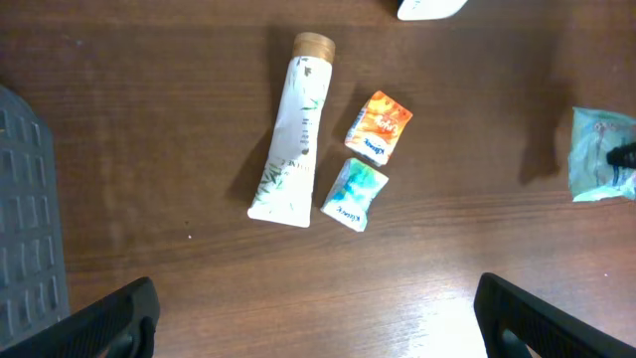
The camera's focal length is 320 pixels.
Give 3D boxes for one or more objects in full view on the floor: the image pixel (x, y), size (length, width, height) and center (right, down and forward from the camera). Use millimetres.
white tapered bottle: [283, 194]; [207, 63, 49]; [-26, -54, 364] mm
orange and white packet: [379, 125]; [77, 55, 30]; [70, -60, 395] mm

